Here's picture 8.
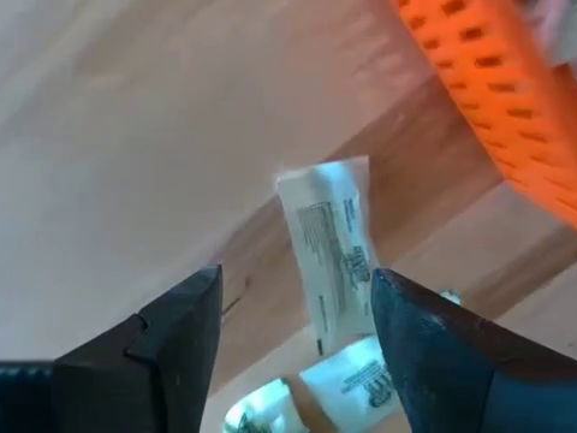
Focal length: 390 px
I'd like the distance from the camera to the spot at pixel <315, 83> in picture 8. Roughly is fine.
12 centimeters from the camera.
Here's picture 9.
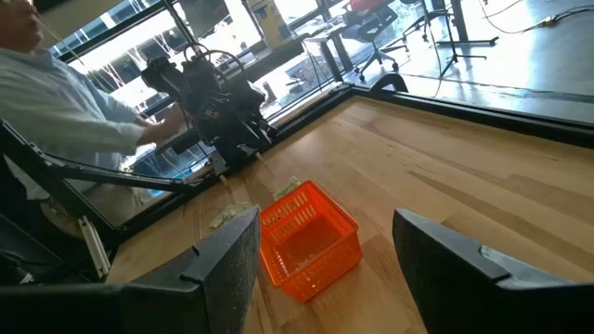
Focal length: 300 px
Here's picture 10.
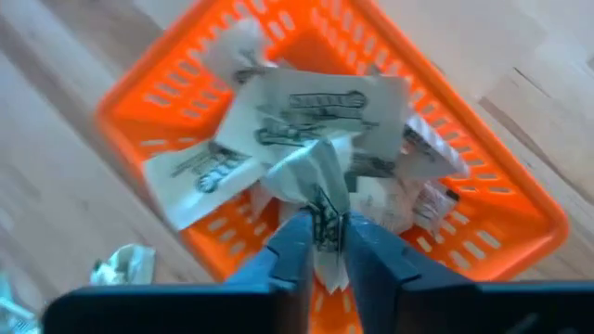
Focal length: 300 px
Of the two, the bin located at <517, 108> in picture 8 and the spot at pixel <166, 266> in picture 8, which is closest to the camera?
The bin located at <517, 108> in picture 8 is closer to the camera.
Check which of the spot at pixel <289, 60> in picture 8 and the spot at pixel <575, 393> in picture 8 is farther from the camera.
Looks like the spot at pixel <289, 60> in picture 8.
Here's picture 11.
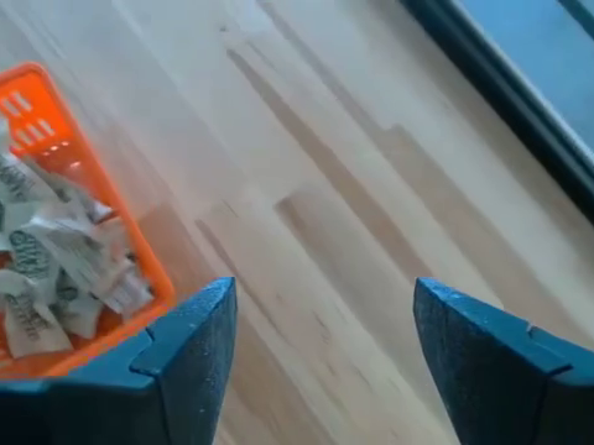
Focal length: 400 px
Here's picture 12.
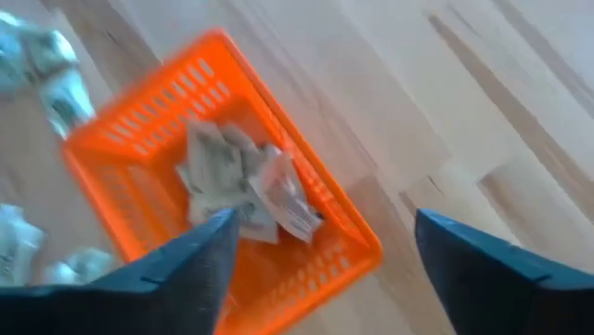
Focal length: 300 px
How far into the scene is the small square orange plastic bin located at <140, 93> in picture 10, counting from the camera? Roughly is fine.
The small square orange plastic bin located at <140, 93> in picture 10 sits about 13 centimeters away.
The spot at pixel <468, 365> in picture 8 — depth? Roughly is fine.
Maybe 7 centimeters.
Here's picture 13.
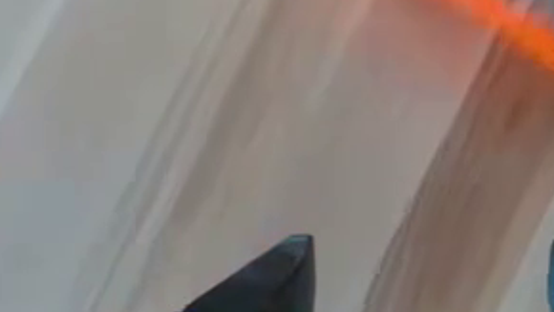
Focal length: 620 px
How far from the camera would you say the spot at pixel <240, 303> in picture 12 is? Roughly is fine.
20 centimeters from the camera.
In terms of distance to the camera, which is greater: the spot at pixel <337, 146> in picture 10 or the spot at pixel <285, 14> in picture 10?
The more distant is the spot at pixel <285, 14> in picture 10.
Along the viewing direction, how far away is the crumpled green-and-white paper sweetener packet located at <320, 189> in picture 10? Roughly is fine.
The depth is 12 centimeters.
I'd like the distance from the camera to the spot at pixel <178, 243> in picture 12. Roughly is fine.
Maybe 8 centimeters.
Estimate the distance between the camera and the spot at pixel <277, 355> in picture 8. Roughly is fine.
Looks like 14 centimeters.
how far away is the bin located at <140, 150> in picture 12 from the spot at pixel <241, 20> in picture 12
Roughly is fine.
Approximately 12 centimeters.
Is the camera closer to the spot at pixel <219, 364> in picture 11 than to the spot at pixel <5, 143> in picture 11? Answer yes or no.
yes
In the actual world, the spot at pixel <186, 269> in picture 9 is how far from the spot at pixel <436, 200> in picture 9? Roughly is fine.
~37 centimeters
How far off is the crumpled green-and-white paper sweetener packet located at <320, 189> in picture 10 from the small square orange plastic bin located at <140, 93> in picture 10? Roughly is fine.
Straight line: 9 centimeters.
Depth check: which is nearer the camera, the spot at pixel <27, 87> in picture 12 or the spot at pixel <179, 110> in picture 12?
The spot at pixel <179, 110> in picture 12 is closest.
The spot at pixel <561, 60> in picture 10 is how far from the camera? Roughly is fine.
It's roughly 15 centimeters from the lens.
